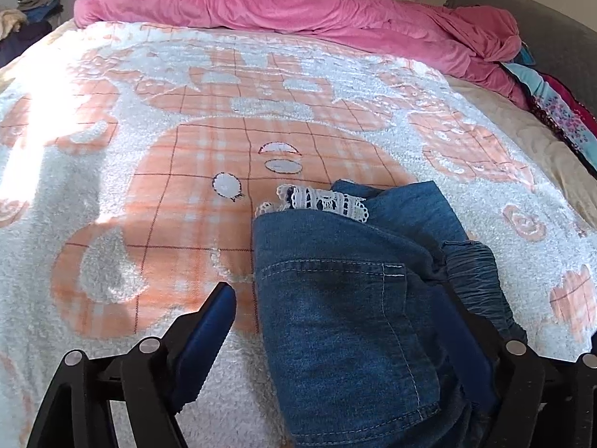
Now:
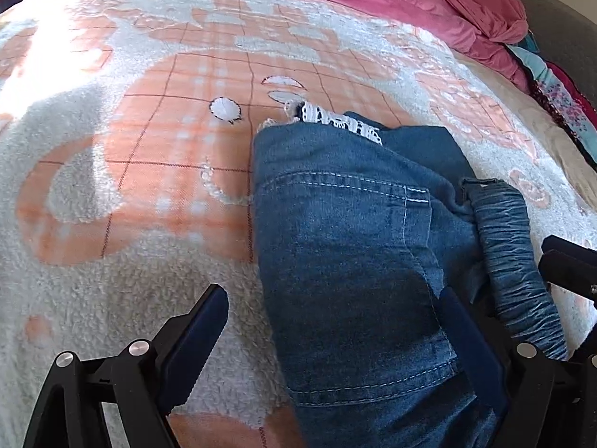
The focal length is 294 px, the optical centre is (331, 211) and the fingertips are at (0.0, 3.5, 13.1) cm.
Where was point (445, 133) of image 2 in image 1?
[433, 187]
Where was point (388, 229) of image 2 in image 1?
[368, 303]
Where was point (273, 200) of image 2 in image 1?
[270, 286]
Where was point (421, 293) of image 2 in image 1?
[394, 357]
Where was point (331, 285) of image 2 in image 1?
[318, 356]
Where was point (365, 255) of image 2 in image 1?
[346, 329]
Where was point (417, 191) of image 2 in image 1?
[393, 267]
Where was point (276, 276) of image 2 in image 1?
[275, 350]
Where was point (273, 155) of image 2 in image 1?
[269, 242]
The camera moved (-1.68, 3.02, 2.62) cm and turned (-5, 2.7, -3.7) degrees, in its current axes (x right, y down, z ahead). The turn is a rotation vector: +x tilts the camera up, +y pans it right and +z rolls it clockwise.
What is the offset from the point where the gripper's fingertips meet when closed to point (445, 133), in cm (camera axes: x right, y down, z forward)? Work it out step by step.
Match in image 1: (433, 187)
Lens distortion: too large to triangulate
Depth ≈ 24.4 cm
Right of the camera ≈ 10.2 cm
Down from the camera ≈ -7.0 cm
Offset = (right, down, depth) − fingertips = (10.2, -7.0, 24.4) − (0.0, 3.5, 13.1) = (10.2, -10.5, 11.3) cm
Between the fingers? no
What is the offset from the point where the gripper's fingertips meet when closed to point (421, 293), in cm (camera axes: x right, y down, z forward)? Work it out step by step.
Match in image 1: (394, 357)
Lens distortion: noticeable, but triangulation still works here
Corrected for the turn = (394, 357) rotated by (5, -2.7, 3.7) degrees = (369, 328)
Parallax in x = 369 − 421 = -52 px
Pixels from centre = 369 − 331 = 38 px
Depth = (focal length × move right − pixels from centre × move ahead) / parallax = (294 × (-1.68) − 38 × 2.62) / (-52) = (-493.92 − 99.56) / (-52) = -593.48 / (-52) = 11.4 cm
Right of the camera ≈ 3.7 cm
Down from the camera ≈ 3.4 cm
Offset = (right, down, depth) − fingertips = (3.7, 3.4, 11.4) − (0.0, 3.5, 13.1) = (3.7, -0.1, -1.7) cm
Between the fingers? maybe
